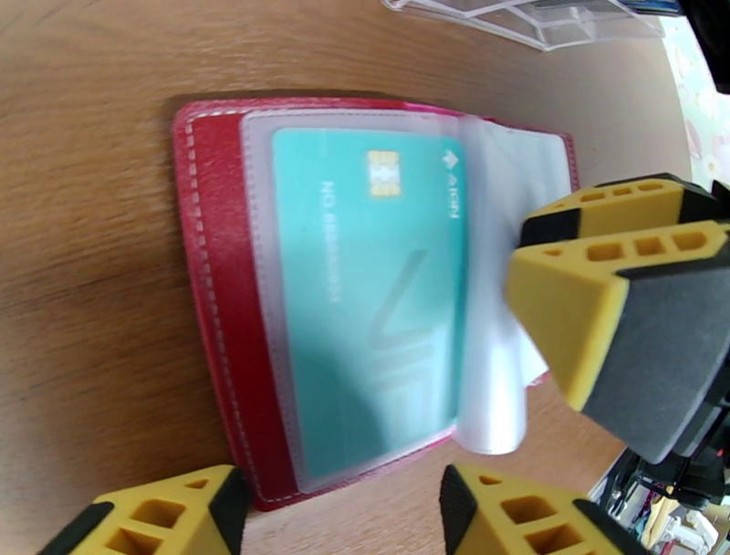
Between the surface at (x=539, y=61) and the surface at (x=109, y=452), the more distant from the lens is the surface at (x=539, y=61).
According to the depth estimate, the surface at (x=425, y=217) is 4.0 in from the camera.
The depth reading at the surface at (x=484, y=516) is 2.4 in.
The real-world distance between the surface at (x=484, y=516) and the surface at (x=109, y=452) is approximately 3.3 in.
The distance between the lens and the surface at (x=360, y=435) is 3.9 in.
